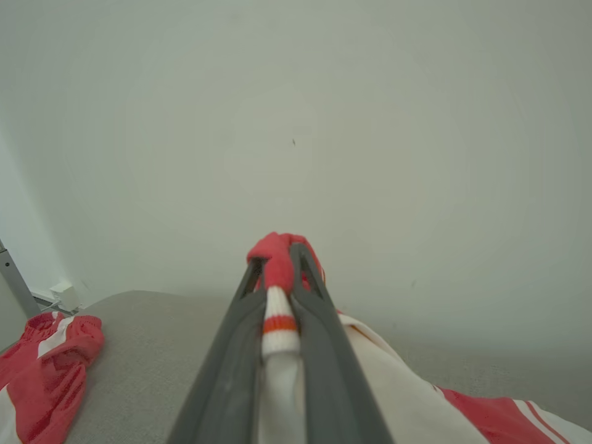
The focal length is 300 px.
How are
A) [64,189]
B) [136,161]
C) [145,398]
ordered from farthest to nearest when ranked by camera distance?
[64,189], [136,161], [145,398]

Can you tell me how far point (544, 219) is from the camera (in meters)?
0.39

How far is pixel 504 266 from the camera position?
0.42 metres

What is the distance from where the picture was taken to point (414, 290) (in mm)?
486

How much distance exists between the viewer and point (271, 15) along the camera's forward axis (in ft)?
1.45

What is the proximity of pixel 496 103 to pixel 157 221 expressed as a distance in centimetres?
64.5

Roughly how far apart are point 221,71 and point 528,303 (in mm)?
586

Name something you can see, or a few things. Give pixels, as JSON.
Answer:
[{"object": "garment", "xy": [483, 413]}]

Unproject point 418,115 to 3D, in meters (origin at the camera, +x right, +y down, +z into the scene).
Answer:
(0.164, -0.144, 0.406)

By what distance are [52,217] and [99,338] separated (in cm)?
60.2

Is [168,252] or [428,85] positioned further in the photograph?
[168,252]

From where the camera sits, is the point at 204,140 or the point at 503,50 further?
the point at 204,140

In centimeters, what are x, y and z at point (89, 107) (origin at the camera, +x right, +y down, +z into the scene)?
(-45.3, -25.1, 64.5)

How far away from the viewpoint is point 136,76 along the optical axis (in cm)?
56.9

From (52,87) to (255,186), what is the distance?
567 mm

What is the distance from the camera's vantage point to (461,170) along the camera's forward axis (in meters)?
0.41

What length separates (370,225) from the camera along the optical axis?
0.48 metres

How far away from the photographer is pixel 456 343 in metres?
0.49
